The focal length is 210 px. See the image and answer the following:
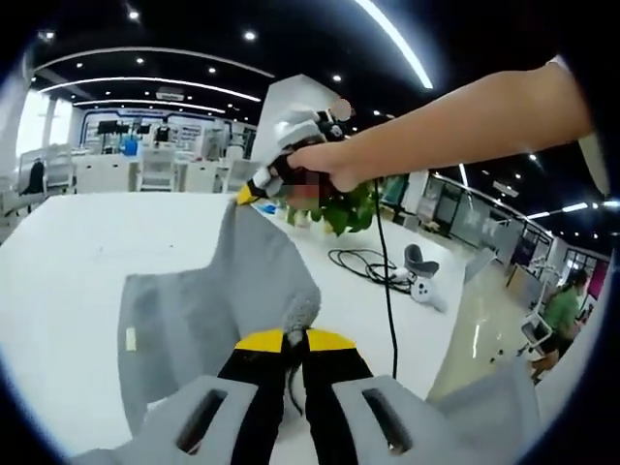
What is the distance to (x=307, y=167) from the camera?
0.953 feet

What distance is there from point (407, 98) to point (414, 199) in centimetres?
336.8

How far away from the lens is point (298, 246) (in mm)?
682

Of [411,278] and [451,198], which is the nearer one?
[411,278]

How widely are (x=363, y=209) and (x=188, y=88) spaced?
20.245 feet

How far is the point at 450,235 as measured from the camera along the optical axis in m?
5.079

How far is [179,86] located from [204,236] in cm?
603.4

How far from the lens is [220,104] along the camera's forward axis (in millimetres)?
4980

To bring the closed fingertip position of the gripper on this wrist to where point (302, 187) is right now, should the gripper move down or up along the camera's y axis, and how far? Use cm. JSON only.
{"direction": "up", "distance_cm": 12.9}

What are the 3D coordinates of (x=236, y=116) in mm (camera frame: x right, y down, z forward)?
(-2066, -3749, 5422)

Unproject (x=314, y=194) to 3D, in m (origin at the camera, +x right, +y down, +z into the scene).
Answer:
(0.018, -0.067, 0.322)

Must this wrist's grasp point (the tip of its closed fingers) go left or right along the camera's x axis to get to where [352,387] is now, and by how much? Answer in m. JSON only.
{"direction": "right", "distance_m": 0.019}

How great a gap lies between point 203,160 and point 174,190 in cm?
59.0

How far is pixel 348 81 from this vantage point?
2833 millimetres

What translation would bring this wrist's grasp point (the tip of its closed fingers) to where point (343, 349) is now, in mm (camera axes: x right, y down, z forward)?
(21, 1, -42)

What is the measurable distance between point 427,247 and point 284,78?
382.6 cm

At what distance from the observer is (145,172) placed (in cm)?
188.0

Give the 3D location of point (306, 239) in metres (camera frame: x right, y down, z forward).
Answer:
(0.014, 0.012, 0.762)

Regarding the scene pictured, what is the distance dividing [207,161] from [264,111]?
1.772 m

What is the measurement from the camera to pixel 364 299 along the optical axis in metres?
0.472

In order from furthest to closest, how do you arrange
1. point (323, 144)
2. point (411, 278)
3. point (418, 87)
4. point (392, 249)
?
point (418, 87)
point (392, 249)
point (411, 278)
point (323, 144)

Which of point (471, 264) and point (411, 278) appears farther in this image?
point (471, 264)

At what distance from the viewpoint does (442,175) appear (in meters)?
5.082

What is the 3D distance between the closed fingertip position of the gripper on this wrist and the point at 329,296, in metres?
0.344

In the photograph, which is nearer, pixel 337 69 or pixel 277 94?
pixel 337 69

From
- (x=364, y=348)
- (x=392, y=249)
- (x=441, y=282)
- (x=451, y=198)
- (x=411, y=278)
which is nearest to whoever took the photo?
(x=364, y=348)

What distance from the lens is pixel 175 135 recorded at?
4.822 metres
